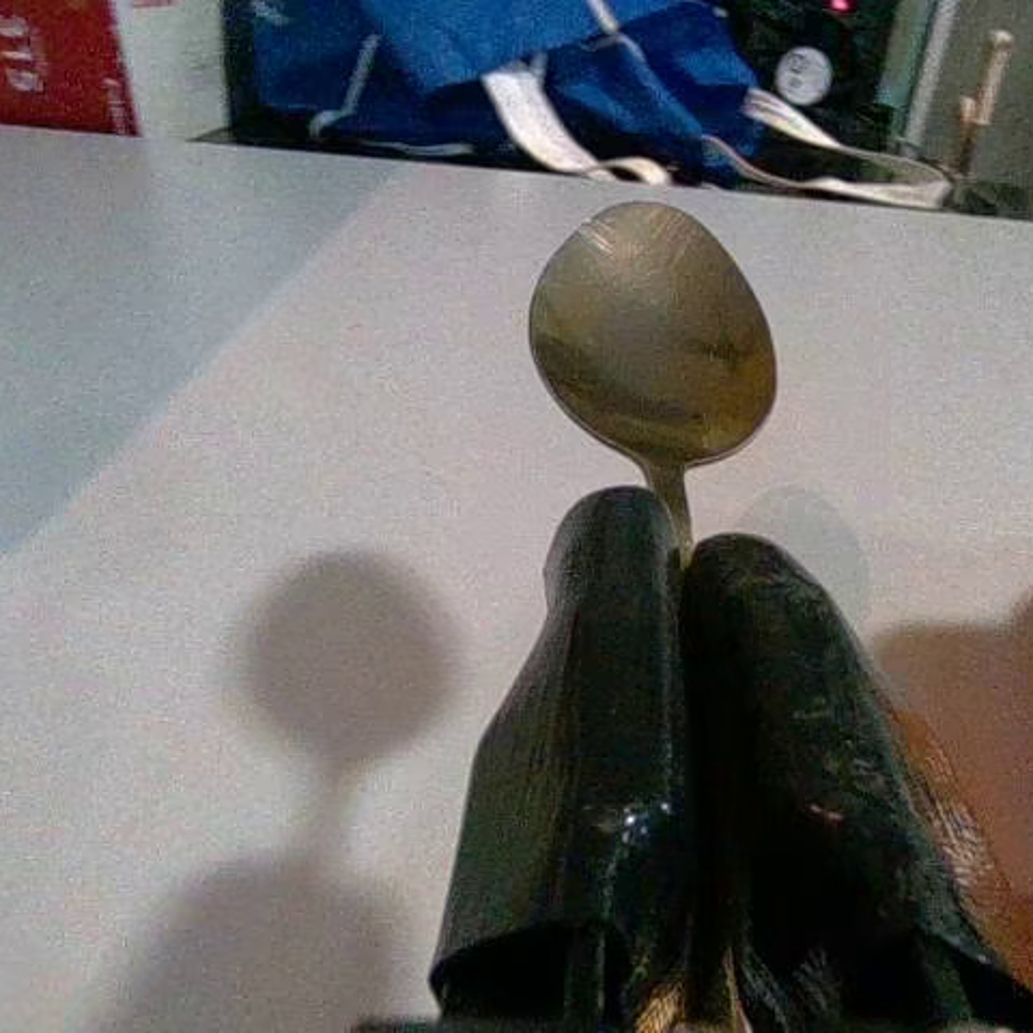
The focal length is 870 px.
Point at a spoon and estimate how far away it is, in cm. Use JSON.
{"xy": [651, 343], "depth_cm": 12.7}
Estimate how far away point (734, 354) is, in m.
0.128
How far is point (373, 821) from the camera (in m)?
0.147
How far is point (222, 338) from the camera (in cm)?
30.4
